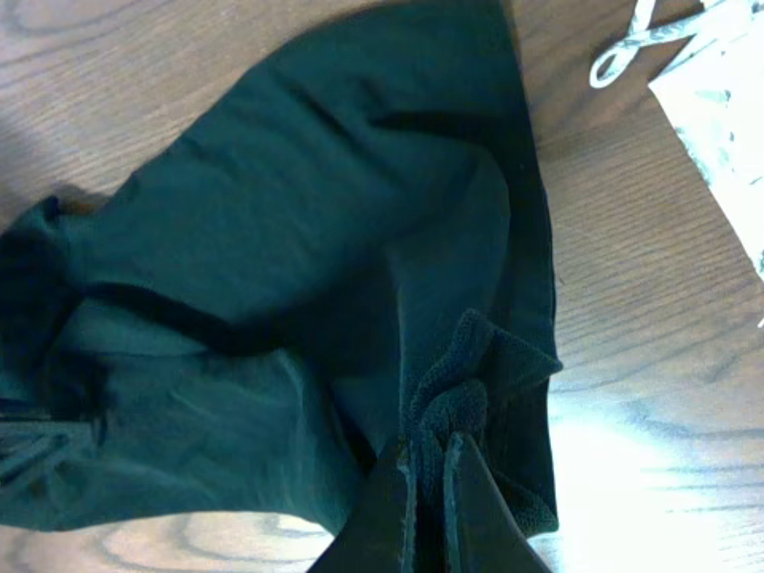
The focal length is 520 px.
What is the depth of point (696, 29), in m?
0.299
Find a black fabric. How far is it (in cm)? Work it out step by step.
Pixel: (285, 312)
Edge pixels: (243, 78), (243, 510)
Size in the image = 510 − 78 = 432 px
True size ≈ 33.6 cm
Depth = focal length × true size ÷ size in the image = 520 × 33.6 ÷ 432 = 40.4 cm
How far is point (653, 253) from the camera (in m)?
0.330
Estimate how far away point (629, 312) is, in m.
0.339
